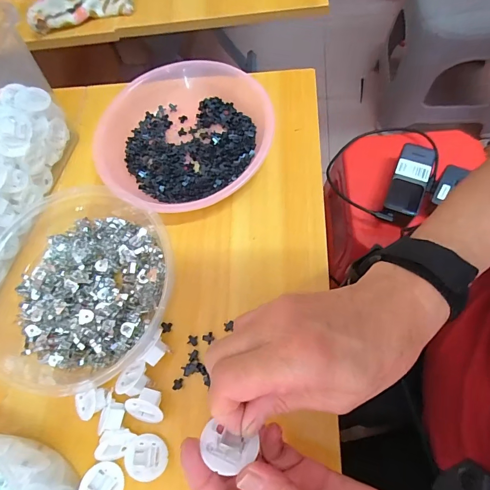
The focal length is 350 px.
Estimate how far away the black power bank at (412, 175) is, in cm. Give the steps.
Edge pixels: (422, 146), (400, 214)
True span ≈ 11.7 cm
Apparent span = √((422 − 400)² + (214 − 146)²) = 71 px
Distance = focal length × true span ÷ apparent span = 350 × 11.7 ÷ 71 = 57.7 cm
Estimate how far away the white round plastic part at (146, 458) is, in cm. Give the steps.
Edge pixels: (146, 433), (146, 482)
True span ≈ 3.9 cm
Apparent span = 482 − 433 = 49 px
Distance = focal length × true span ÷ apparent span = 350 × 3.9 ÷ 49 = 27.9 cm
